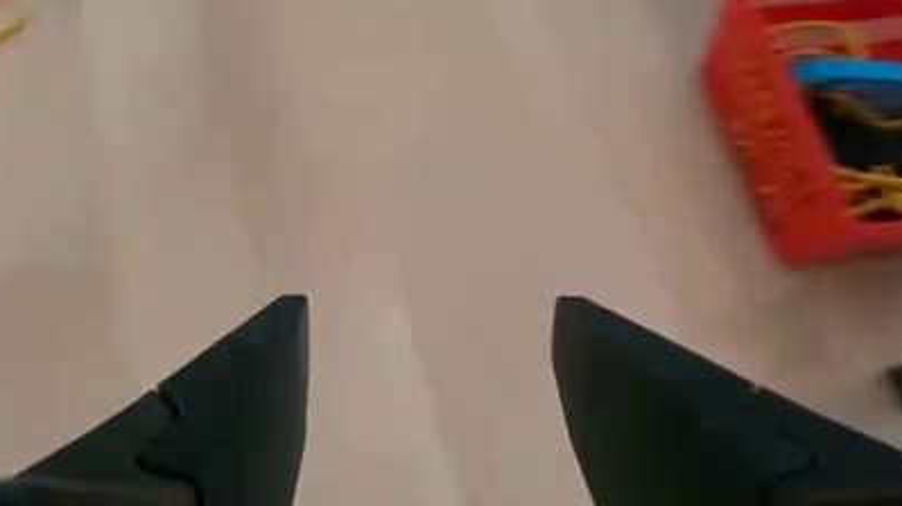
the red basket at pixel <887, 96> sideways correction	17 cm right
depth of the red basket at pixel <887, 96>	25 cm
